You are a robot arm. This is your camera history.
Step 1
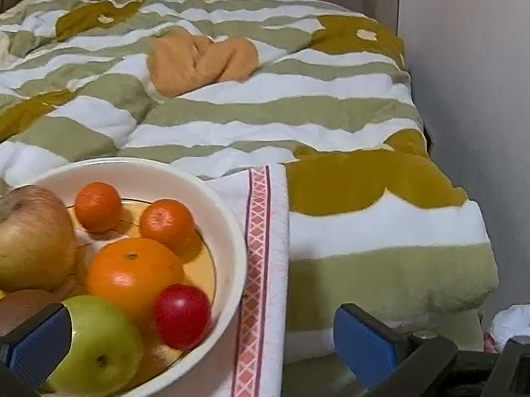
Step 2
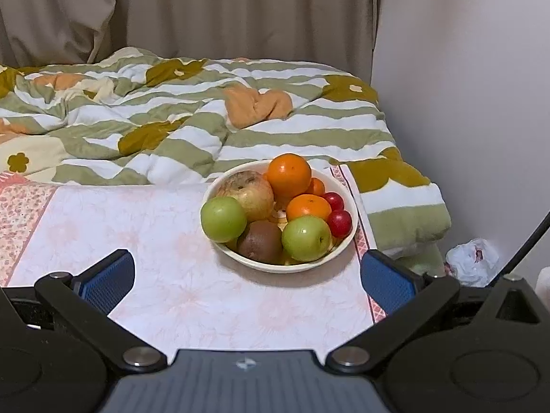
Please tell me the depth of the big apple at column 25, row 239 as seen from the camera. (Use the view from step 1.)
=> 0.255 m
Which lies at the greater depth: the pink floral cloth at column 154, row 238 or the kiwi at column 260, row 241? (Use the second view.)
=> the pink floral cloth
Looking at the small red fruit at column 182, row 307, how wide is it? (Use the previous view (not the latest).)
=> 0.030 m
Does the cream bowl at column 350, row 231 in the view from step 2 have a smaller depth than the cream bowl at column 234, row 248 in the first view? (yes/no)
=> no
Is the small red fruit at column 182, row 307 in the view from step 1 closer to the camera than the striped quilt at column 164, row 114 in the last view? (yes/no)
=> yes
